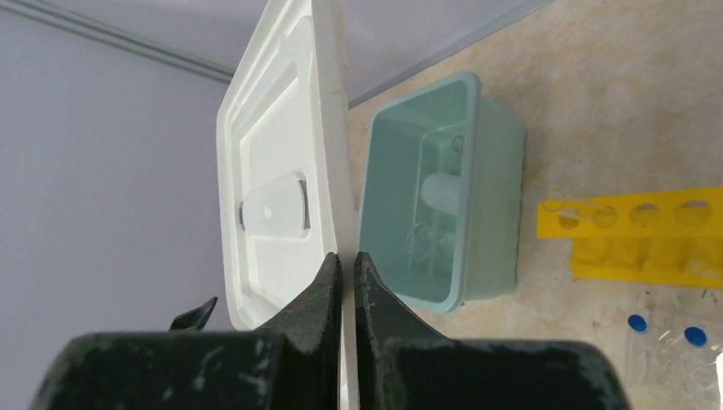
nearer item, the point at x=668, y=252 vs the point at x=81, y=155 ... The point at x=668, y=252.
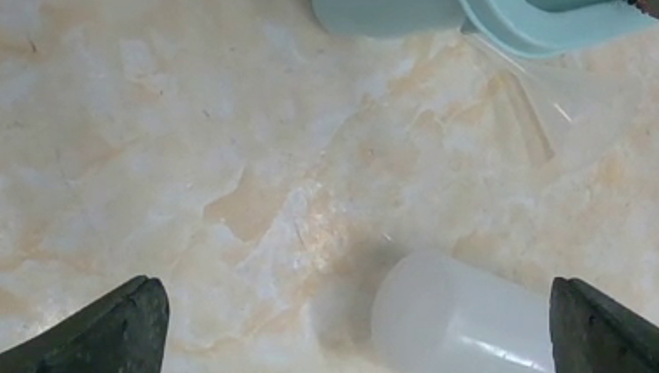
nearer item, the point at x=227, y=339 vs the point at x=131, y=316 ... The point at x=131, y=316.
